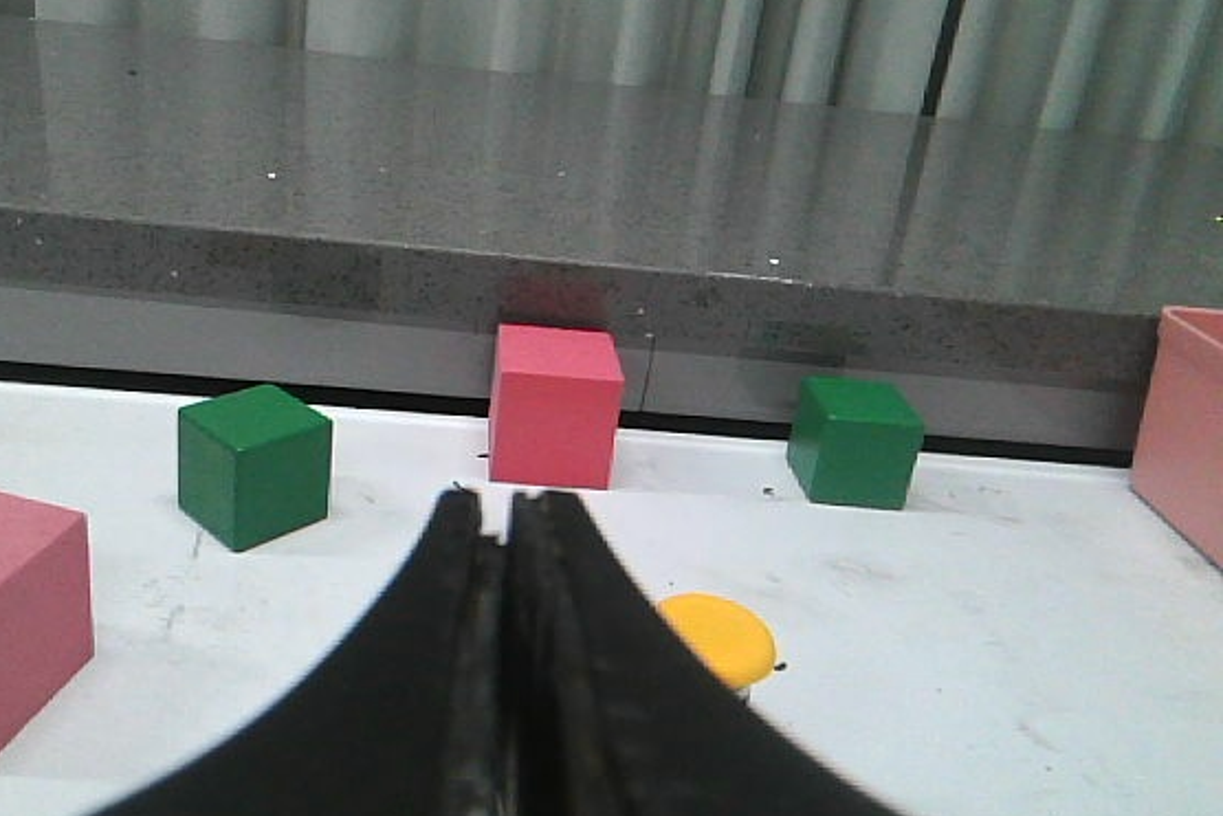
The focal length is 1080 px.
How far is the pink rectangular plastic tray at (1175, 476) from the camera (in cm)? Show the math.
Actual size ~ 11.3 cm
Edge pixels: (1176, 306), (1176, 526)
Size in pixels = 526 - 306 = 220 px
Distance = focal length * actual size / size in pixels = 1080 * 11.3 / 220 = 55.5 cm
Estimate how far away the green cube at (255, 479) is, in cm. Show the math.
Actual size ~ 6.9 cm
Edge pixels: (255, 388), (255, 544)
Size in pixels = 544 - 388 = 156 px
Distance = focal length * actual size / size in pixels = 1080 * 6.9 / 156 = 47.8 cm
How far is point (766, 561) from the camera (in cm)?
49.0
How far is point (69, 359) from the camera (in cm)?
58.2
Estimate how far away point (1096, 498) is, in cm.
58.3
